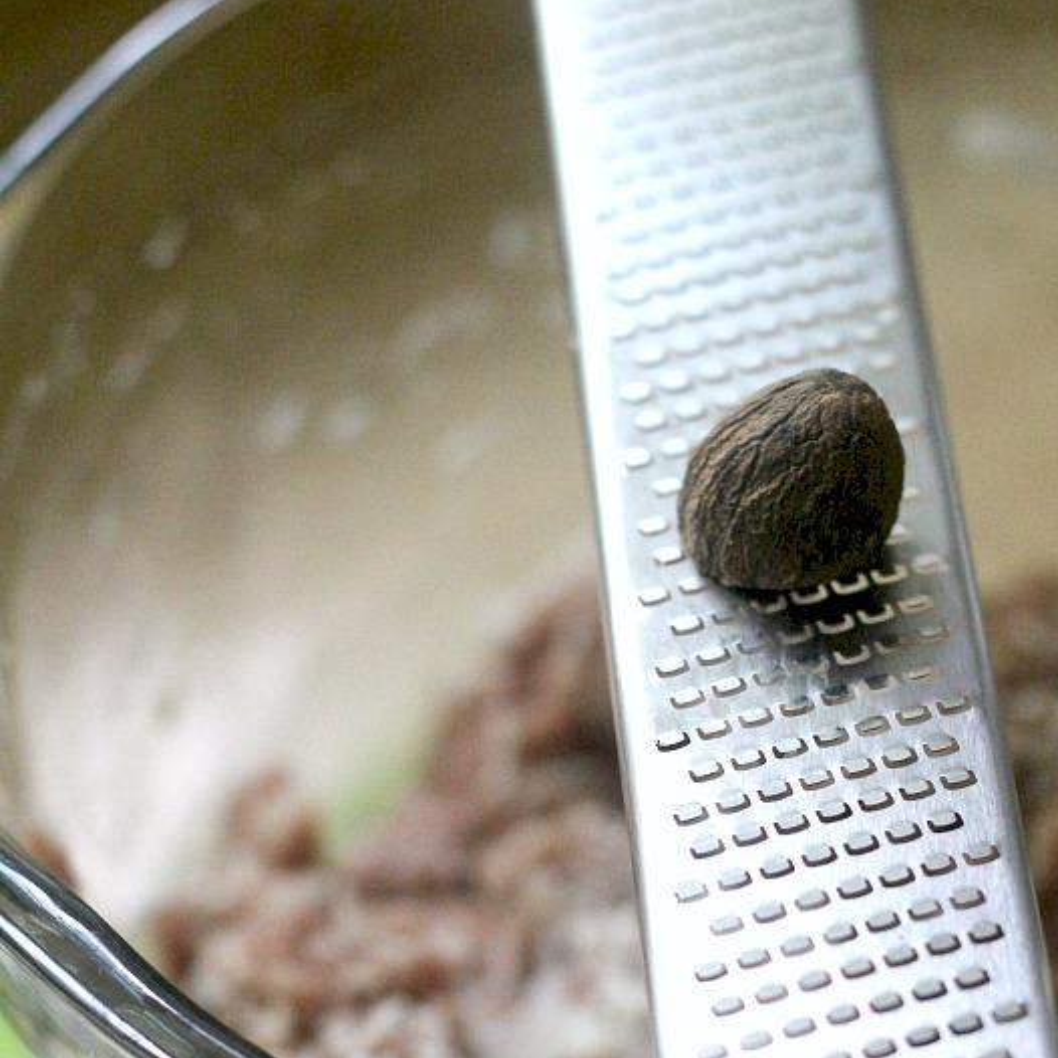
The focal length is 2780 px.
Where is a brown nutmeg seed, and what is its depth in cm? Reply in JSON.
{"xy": [793, 483], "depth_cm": 24.1}
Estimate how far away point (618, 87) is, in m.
0.28
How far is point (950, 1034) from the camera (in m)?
0.22
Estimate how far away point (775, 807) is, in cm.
23.6
